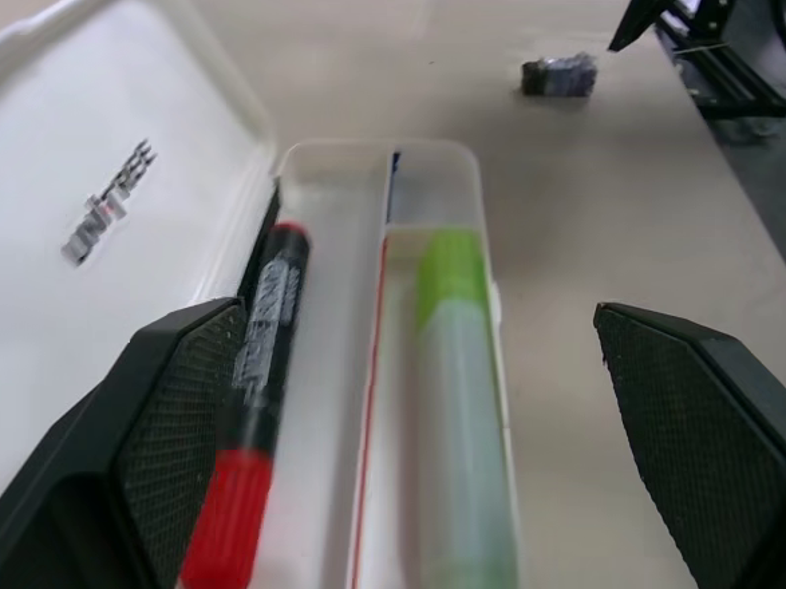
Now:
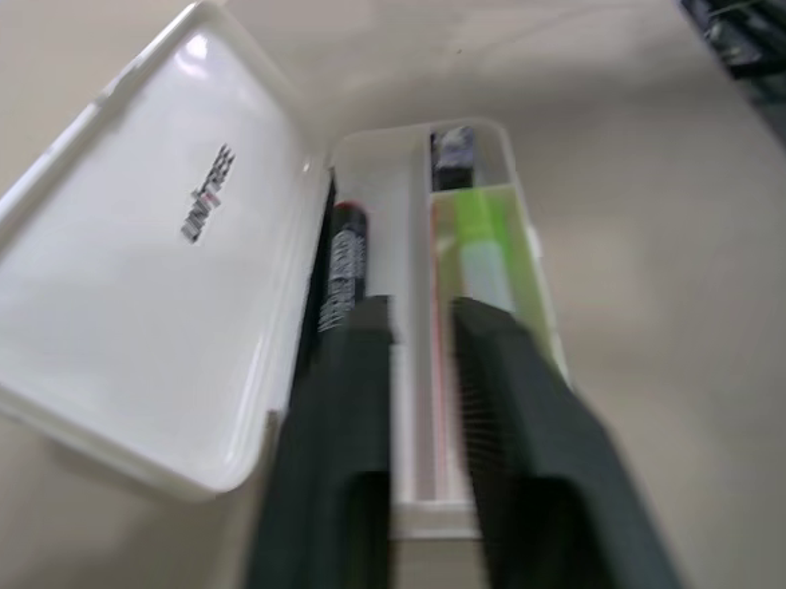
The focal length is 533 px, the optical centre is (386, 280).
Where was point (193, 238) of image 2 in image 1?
[78, 260]
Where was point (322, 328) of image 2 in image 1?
[235, 386]
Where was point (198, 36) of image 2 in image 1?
[129, 5]
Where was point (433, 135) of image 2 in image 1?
[396, 155]
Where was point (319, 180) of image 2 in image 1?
[260, 190]
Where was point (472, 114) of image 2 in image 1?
[441, 133]
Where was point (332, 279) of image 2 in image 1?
[252, 321]
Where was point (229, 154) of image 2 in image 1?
[148, 153]
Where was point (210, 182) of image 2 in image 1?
[116, 187]
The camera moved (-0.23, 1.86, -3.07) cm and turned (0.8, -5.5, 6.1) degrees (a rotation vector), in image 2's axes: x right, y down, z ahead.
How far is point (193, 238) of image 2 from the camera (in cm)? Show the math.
Match in image 1: (78, 260)
Lens distortion: small
With the camera's turn undone = (78, 260) rotated by (-0.8, 5.5, -6.1) degrees = (143, 297)
Shift in y = 297 - 238 = 59 px
Pixels from centre = 297 - 280 = 17 px
Depth = (focal length * move down - pixels from centre * move ahead) / shift = (533 * 1.86 - 17 * (-3.07)) / 59 = (991.38 - (-52.19)) / 59 = 1043.57 / 59 = 17.7 cm
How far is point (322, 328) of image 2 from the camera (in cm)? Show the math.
Match in image 1: (235, 386)
Lens distortion: small
With the camera's turn undone = (235, 386) rotated by (-0.8, 5.5, -6.1) degrees = (301, 404)
Shift in y = 404 - 328 = 76 px
Pixels from centre = 404 - 280 = 124 px
Depth = (focal length * move down - pixels from centre * move ahead) / shift = (533 * 1.86 - 124 * (-3.07)) / 76 = (991.38 - (-380.68)) / 76 = 1372.06 / 76 = 18.1 cm
